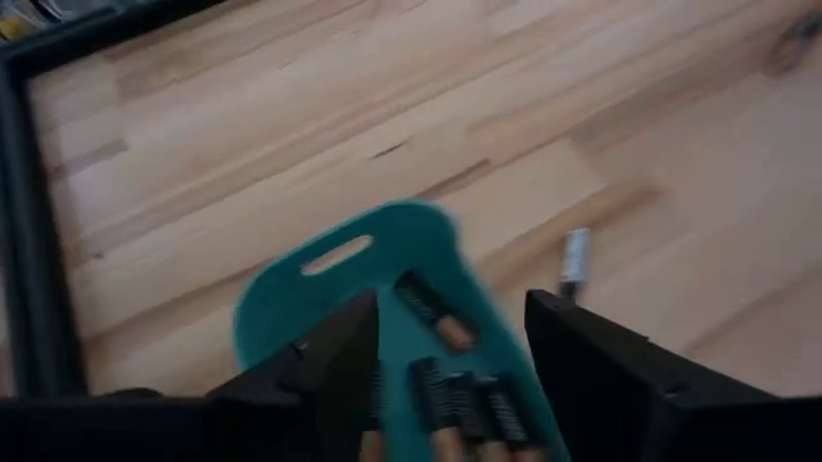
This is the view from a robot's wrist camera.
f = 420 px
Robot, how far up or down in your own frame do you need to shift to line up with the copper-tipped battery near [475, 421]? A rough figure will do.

down by 9 centimeters

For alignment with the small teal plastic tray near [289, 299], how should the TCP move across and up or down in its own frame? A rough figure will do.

left by 7 centimeters, then down by 4 centimeters

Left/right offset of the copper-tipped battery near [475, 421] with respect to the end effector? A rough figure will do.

right by 2 centimeters

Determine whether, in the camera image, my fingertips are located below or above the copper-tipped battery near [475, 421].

above

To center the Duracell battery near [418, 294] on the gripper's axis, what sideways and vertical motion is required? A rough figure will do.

left by 1 centimeter, then down by 5 centimeters

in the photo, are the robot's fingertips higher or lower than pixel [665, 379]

higher

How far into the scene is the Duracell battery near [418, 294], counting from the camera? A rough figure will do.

~22 centimeters

